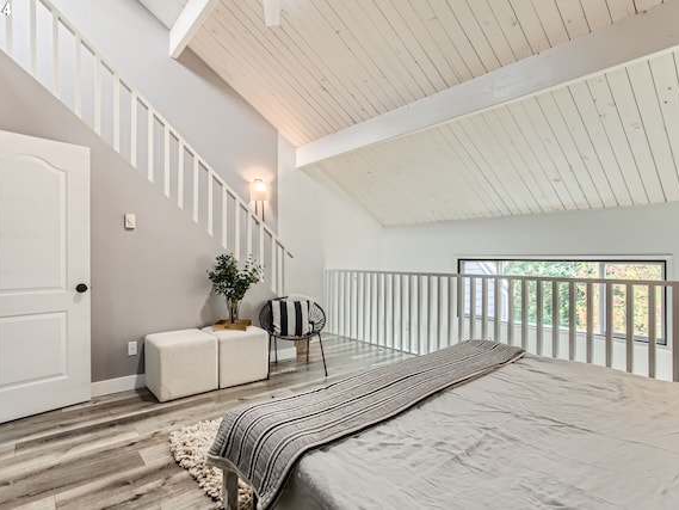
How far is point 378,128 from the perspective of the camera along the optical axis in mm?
3823

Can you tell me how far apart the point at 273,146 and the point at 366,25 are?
2.09 metres

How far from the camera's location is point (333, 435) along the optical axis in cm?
107

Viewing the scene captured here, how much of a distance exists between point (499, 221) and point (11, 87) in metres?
4.80

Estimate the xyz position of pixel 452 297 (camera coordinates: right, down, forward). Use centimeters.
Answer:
(110, 42, 353)

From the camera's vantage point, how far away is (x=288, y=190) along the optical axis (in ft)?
16.0

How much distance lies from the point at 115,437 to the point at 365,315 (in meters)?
2.89

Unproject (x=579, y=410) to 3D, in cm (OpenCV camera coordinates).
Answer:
(84, 54, 127)

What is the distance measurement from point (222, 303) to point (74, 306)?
1139 mm

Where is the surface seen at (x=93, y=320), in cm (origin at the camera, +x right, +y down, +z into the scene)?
(-184, 49, 272)

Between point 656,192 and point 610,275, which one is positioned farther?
point 610,275

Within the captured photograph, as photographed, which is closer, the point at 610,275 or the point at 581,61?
the point at 581,61

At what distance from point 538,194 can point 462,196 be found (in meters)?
0.84

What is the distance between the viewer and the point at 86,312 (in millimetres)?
2596

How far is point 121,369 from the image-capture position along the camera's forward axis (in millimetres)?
2844

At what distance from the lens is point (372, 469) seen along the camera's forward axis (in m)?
0.93

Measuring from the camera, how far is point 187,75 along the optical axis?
4056 mm

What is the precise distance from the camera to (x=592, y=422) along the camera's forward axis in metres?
1.18

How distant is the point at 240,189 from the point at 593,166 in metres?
3.70

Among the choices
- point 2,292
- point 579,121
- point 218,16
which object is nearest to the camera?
point 2,292

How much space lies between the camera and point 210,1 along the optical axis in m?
3.14

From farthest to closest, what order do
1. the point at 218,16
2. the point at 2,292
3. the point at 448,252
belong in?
the point at 448,252 → the point at 218,16 → the point at 2,292

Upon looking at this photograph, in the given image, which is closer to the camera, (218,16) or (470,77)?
(470,77)
